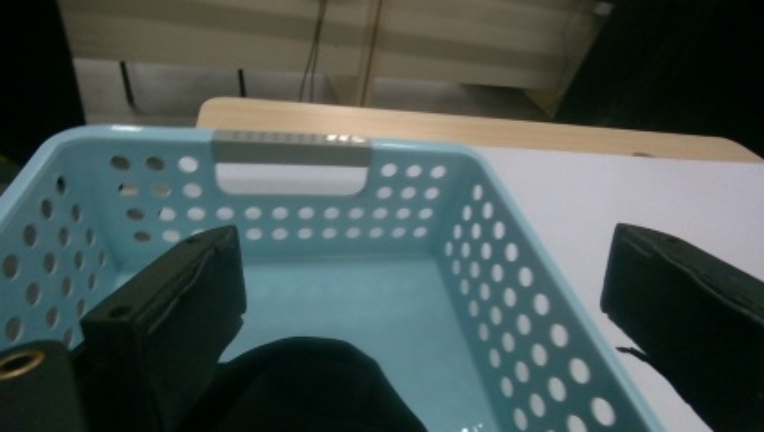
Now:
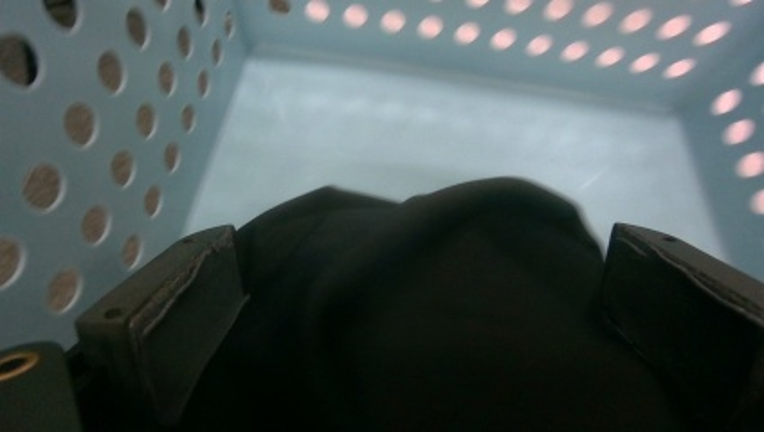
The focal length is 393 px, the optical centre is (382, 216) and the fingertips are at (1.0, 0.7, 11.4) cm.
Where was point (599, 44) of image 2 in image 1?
[365, 227]
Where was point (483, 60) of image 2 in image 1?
[296, 247]
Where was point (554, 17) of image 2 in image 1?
[331, 217]
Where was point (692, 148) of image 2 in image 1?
[443, 277]
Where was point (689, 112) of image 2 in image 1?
[437, 254]
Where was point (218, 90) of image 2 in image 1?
[101, 288]
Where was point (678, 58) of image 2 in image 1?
[415, 227]
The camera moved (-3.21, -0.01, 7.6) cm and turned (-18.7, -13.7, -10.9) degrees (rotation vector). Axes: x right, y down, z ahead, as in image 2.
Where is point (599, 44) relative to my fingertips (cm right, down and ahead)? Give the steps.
Same point in image 1: (365, 227)
Lens distortion: small
With the camera's turn undone = (365, 227) rotated by (18.7, 13.7, 10.9) degrees = (473, 100)
Disparity in x = 473 - 599 = -126 px
Pixels from centre = 473 - 382 = 91 px
Depth = (focal length * move right - pixels from centre * move ahead) / disparity = (393 * (-3.21) - 91 * 7.6) / (-126) = (-1261.53 - 691.6) / (-126) = -1953.13 / (-126) = 15.5 cm
Right of the camera ~ 8.7 cm
Down from the camera ~ -6.9 cm
From the fingertips = (right, down, depth) - fingertips = (8.7, -6.9, 15.5) - (1.0, 0.7, 11.4) = (7.7, -7.6, 4.1) cm
Between the fingers? no
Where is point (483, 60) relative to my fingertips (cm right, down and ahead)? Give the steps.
Same point in image 1: (296, 247)
Lens distortion: small
With the camera's turn undone = (296, 247) rotated by (18.7, 13.7, 10.9) degrees = (398, 109)
Disparity in x = 398 - 483 = -85 px
Pixels from centre = 398 - 382 = 16 px
Depth = (focal length * move right - pixels from centre * move ahead) / disparity = (393 * (-3.21) - 16 * 7.6) / (-85) = (-1261.53 - 121.6) / (-85) = -1383.13 / (-85) = 16.3 cm
Right of the camera = (x - centre x) * depth / focal length = (483 - 382) * 16.3 / 393 = 4.2 cm
Down from the camera = (y - centre y) * depth / focal length = (60 - 216) * 16.3 / 393 = -6.5 cm
From the fingertips = (right, down, depth) - fingertips = (4.2, -6.5, 16.3) - (1.0, 0.7, 11.4) = (3.2, -7.2, 4.9) cm
Between the fingers? no
